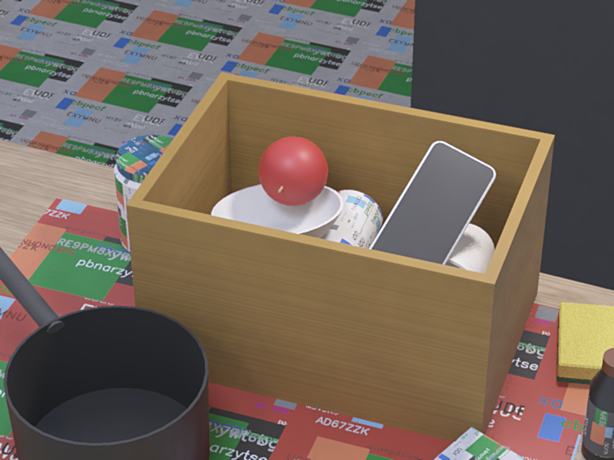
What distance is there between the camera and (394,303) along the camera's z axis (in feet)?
5.26

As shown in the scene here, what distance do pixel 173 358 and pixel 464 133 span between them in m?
0.39

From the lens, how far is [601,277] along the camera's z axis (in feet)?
10.22

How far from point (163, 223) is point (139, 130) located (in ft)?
7.11

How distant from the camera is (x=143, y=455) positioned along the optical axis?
1.55m

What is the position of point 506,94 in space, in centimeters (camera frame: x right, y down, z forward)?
(36.0, -24.4, 295.6)

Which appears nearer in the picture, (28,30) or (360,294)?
(360,294)

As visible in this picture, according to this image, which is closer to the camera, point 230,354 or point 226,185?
point 230,354

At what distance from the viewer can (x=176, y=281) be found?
1.69m

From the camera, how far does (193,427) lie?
1588mm

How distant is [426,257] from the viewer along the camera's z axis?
167.7cm

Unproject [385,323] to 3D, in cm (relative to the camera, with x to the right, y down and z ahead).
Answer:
(7.8, 9.2, 162.4)

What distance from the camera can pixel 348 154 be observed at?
1.83 meters

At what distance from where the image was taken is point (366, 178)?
1845 millimetres

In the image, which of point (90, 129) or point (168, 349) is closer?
point (168, 349)

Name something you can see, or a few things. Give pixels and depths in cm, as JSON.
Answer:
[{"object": "phone", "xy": [436, 205], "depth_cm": 169.8}]

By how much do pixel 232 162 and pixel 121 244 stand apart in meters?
0.17

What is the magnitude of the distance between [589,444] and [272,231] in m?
0.39
